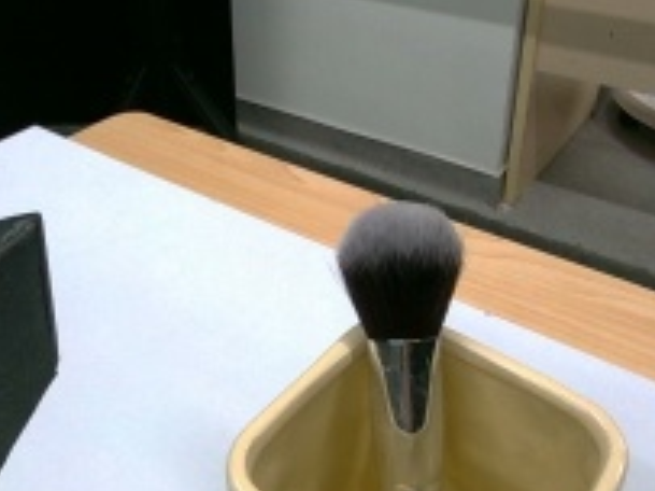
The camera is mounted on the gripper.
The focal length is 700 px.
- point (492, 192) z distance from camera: 1.6 m
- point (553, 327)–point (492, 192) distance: 1.2 m
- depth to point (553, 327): 0.4 m
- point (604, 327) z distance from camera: 0.4 m
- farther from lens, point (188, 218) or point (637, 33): point (637, 33)
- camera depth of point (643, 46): 1.3 m
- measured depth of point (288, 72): 1.7 m
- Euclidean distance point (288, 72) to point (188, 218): 1.4 m
